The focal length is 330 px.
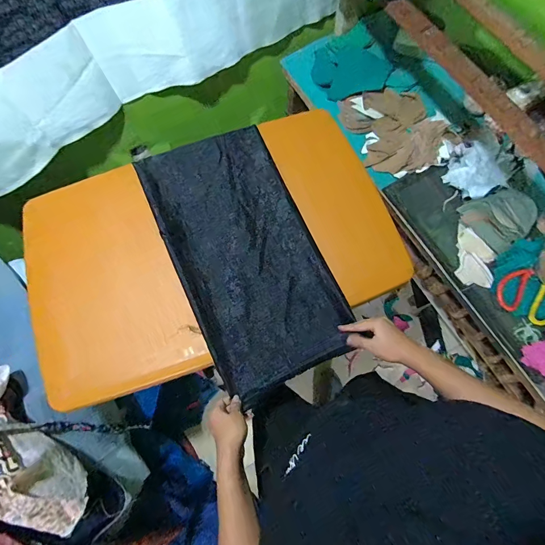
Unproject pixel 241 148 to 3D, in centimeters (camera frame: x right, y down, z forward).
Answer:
(-7.2, -28.8, 76.9)

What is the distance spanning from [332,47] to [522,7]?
464mm

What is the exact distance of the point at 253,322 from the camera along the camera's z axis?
0.639 m

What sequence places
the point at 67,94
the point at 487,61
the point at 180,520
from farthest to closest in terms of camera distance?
the point at 180,520
the point at 487,61
the point at 67,94

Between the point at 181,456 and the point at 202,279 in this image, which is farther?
the point at 181,456

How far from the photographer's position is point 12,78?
0.714 m

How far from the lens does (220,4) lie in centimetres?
83.7

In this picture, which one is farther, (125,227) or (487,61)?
(487,61)

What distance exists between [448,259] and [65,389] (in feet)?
2.751

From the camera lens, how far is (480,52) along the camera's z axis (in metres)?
0.909

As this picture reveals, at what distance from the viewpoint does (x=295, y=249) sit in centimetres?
67.2

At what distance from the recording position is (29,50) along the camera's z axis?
703mm

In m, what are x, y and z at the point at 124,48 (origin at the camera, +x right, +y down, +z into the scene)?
(-0.363, -0.548, 0.810)

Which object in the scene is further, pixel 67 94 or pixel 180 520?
pixel 180 520

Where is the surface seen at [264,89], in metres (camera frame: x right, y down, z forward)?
(-0.028, -0.629, 1.139)

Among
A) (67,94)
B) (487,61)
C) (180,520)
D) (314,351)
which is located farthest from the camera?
(180,520)

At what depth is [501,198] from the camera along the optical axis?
2.462 ft

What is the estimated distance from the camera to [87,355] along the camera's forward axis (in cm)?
63.9

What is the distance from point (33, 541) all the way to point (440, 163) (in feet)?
3.943

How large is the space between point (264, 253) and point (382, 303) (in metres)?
0.857

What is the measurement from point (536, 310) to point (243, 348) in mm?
634

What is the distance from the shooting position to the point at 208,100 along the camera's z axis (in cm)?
112.8

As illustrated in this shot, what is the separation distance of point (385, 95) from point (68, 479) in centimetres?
117.5
